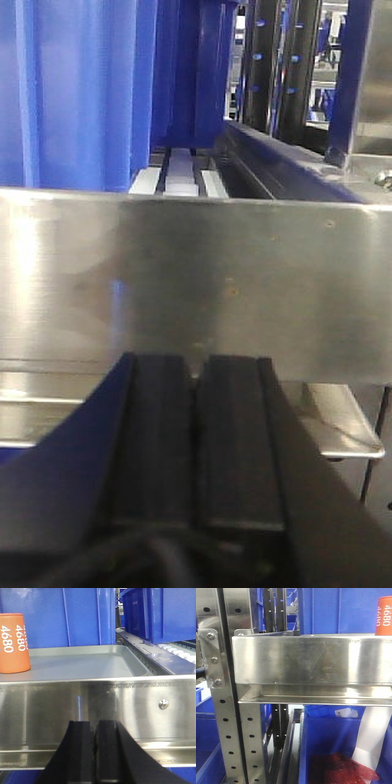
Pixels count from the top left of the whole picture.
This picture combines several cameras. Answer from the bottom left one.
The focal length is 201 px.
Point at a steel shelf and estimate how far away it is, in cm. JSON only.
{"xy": [92, 706], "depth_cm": 20.2}
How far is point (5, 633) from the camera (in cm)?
27.3
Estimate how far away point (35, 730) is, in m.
0.209
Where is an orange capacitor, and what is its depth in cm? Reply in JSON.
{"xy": [9, 643], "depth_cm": 27.8}
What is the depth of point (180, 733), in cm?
19.7
